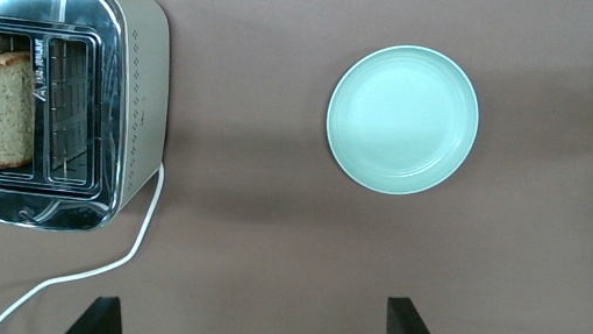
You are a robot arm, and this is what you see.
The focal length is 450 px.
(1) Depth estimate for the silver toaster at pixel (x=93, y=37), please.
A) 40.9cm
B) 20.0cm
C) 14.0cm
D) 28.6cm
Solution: A
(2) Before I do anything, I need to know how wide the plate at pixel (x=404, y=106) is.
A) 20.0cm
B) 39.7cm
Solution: A
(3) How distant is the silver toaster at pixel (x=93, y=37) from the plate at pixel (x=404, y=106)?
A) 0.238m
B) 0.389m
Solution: B
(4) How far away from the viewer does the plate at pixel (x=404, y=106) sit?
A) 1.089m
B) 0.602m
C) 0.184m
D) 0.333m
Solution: B
